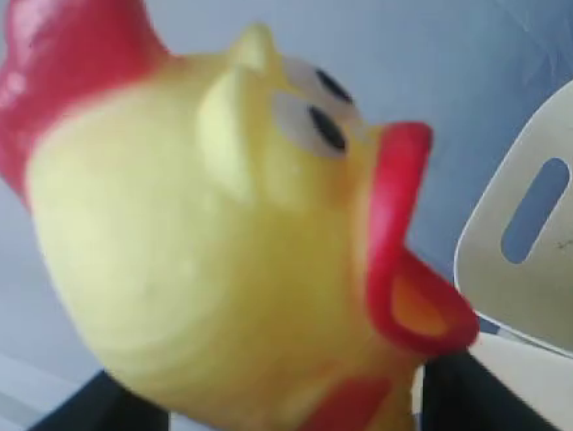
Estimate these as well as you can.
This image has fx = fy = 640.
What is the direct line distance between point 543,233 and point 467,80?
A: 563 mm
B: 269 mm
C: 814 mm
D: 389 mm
B
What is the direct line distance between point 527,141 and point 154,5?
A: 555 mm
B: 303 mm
B
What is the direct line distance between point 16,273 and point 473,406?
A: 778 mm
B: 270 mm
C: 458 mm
C
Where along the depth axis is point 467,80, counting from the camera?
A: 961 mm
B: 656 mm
B
